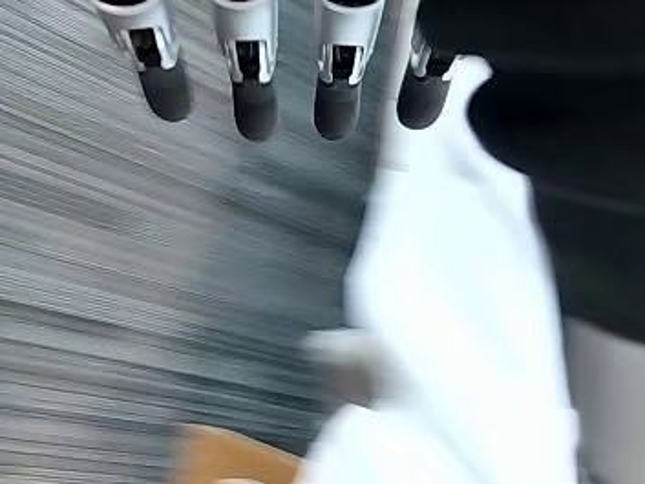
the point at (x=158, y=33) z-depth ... 5.5 inches
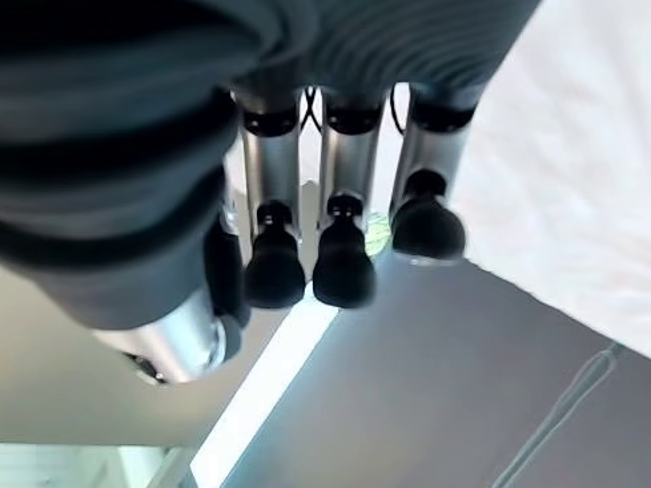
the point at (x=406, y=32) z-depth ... 3.1 inches
